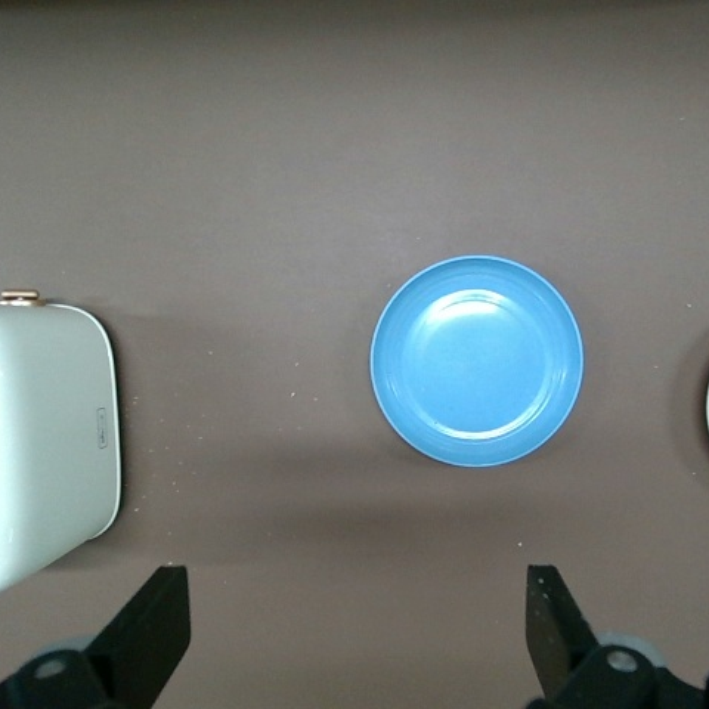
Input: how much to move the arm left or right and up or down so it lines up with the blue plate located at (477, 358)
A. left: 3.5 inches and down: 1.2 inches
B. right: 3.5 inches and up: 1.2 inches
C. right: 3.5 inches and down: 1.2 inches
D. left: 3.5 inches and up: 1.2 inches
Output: B
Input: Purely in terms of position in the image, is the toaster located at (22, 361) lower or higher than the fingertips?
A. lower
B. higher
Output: B
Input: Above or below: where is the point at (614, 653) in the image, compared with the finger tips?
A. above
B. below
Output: B
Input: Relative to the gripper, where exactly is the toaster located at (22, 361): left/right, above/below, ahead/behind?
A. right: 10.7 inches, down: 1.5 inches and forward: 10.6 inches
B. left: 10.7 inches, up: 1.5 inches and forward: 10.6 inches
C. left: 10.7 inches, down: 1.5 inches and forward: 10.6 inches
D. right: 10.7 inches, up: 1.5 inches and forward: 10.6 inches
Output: B
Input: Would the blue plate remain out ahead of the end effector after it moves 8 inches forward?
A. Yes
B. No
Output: A
